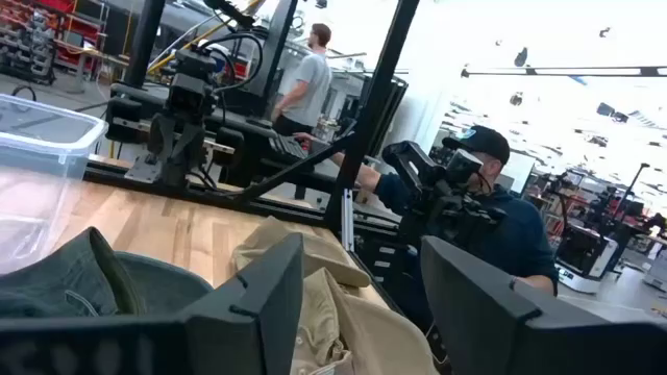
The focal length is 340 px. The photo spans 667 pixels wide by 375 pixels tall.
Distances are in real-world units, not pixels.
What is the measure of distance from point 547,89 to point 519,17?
30.55 inches

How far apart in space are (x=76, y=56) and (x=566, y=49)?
491.0 cm

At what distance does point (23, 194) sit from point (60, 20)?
163.91 inches

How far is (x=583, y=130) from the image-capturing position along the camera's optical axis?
3.17 meters

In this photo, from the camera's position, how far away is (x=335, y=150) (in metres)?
0.74

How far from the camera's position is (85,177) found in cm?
56.3

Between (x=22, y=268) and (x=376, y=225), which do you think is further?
(x=376, y=225)

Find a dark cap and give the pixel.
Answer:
(486,142)

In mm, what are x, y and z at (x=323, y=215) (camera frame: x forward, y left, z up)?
(767, 29, -56)

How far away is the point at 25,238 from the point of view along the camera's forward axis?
32.8 cm

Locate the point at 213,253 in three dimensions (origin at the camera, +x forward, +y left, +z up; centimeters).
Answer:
(48.0, 17.5, -9.0)

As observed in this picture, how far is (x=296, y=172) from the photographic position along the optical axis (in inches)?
28.07

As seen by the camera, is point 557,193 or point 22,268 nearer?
point 22,268

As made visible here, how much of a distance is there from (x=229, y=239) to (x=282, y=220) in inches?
7.04

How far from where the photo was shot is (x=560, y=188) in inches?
129.34

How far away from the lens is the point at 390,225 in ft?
2.81

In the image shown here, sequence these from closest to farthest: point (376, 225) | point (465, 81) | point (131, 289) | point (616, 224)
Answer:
point (131, 289)
point (376, 225)
point (616, 224)
point (465, 81)

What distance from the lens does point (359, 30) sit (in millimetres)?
3290
